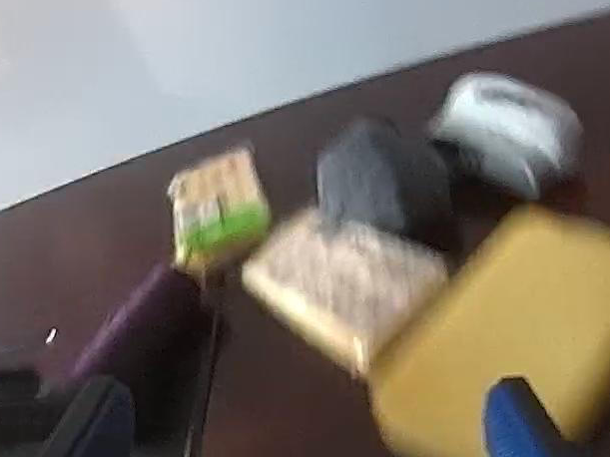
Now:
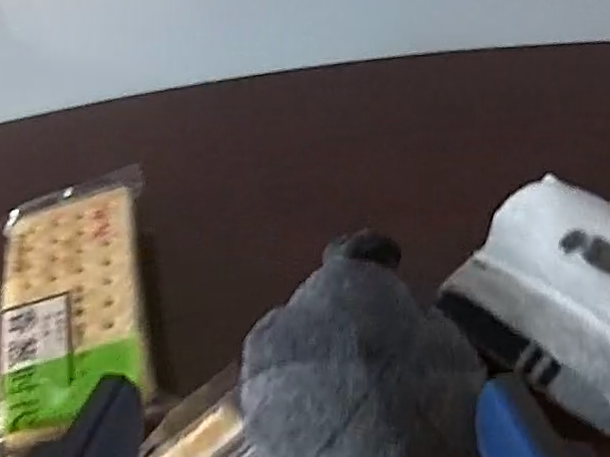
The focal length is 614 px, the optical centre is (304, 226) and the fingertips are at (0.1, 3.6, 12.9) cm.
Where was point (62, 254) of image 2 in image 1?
[210, 183]
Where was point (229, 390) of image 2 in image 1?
[313, 203]
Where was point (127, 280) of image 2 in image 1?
[251, 182]
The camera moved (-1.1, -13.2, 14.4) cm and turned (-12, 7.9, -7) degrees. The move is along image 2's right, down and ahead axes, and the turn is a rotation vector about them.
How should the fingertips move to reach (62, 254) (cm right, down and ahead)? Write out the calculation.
In image 1: (210, 183)
Lens distortion: large, but it mostly cancels out here
Corrected for the turn = (210, 183) rotated by (12, -7.9, 7) degrees = (130, 29)
Disparity in y = 29 - 254 = -225 px
Pixels from centre = 29 - 226 = -197 px
Depth = (focal length * move down - pixels from centre * move ahead) / disparity = (614 * (-13.2) - (-197) * 14.4) / (-225) = (-8104.8 - (-2836.8)) / (-225) = -5268 / (-225) = 23.4 cm
Right of the camera: about -9.8 cm
Down from the camera: about 1.1 cm
From the fingertips = (right, down, depth) - fingertips = (-9.8, 1.1, 23.4) - (0.1, 3.6, 12.9) = (-9.9, -2.5, 10.5) cm
Between the fingers? no
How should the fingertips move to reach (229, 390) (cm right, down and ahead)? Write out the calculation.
In image 1: (313, 203)
Lens distortion: small
Corrected for the turn = (313, 203) rotated by (12, -7.9, 7) degrees = (238, 67)
Disparity in y = 67 - 390 = -323 px
Pixels from centre = 67 - 226 = -159 px
Depth = (focal length * move down - pixels from centre * move ahead) / disparity = (614 * (-13.2) - (-159) * 14.4) / (-323) = (-8104.8 - (-2289.6)) / (-323) = -5815.2 / (-323) = 18.0 cm
Right of the camera: about -2.3 cm
Down from the camera: about 5.0 cm
From the fingertips = (right, down, depth) - fingertips = (-2.3, 5.0, 18.0) - (0.1, 3.6, 12.9) = (-2.4, 1.4, 5.1) cm
Between the fingers? no
